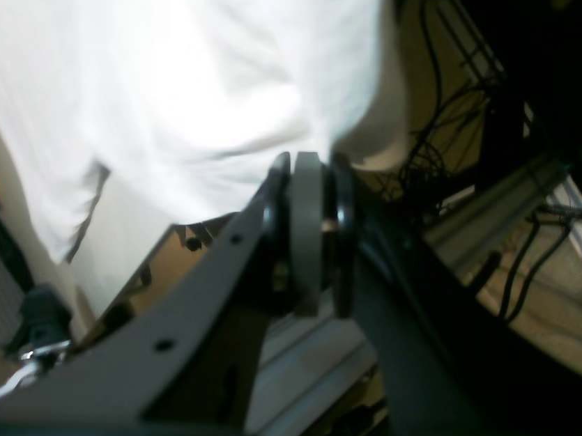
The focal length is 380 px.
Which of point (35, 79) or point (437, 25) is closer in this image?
point (35, 79)

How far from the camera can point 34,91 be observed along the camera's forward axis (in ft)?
1.127

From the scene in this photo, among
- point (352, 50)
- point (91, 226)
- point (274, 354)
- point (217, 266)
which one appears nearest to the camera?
point (217, 266)

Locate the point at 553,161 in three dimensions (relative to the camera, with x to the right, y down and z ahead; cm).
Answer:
(43.3, -9.3, 59.7)

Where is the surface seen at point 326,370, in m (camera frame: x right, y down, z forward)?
(0.026, 0.107, 0.267)

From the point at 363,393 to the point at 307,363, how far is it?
6.0 centimetres

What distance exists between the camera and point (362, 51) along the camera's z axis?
109mm

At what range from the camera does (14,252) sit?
0.856 meters

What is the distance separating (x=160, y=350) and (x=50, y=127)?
346 millimetres

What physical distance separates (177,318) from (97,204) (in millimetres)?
305

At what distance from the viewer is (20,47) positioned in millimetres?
332

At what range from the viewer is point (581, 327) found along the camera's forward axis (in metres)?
0.715

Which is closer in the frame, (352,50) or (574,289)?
(352,50)

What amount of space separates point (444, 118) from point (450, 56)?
4.84 inches

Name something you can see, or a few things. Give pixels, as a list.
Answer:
- T-shirt (164, 64)

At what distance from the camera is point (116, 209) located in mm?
304

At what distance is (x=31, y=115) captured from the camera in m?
0.378

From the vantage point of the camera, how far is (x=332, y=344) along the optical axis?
0.277m
